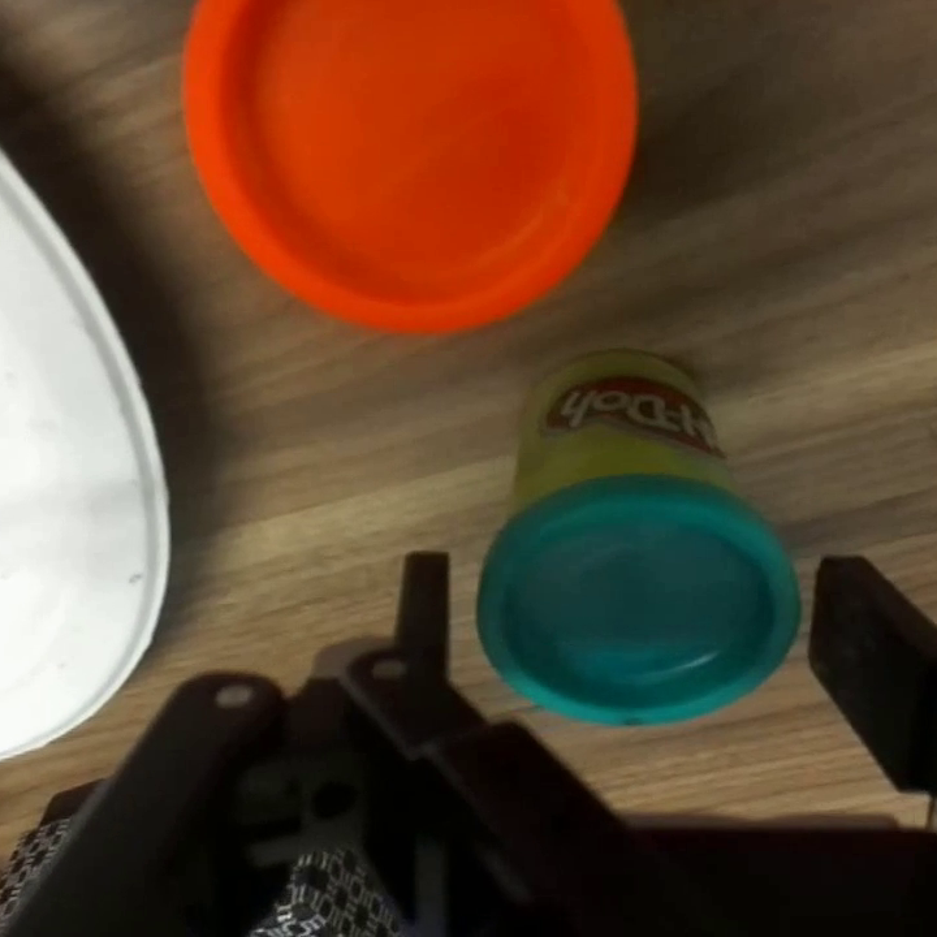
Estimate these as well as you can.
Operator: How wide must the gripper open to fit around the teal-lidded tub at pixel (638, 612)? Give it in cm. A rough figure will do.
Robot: 4 cm
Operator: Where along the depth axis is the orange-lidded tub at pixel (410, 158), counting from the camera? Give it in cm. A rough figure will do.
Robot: 11 cm
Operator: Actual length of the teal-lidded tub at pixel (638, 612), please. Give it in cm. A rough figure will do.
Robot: 7 cm
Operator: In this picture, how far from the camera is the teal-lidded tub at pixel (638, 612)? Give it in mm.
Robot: 145 mm
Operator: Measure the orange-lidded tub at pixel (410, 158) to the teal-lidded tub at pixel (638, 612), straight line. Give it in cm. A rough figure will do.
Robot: 7 cm
